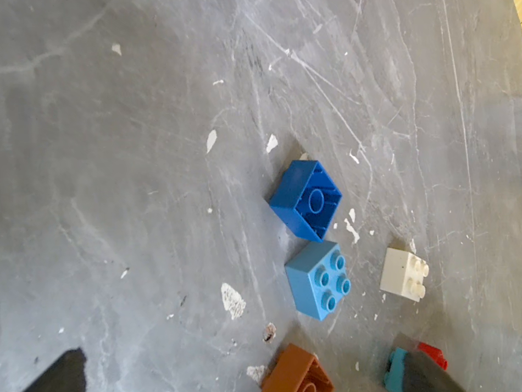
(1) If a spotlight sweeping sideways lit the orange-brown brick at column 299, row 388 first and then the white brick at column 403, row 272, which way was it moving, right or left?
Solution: right
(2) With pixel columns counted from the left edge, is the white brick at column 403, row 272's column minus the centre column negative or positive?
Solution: positive
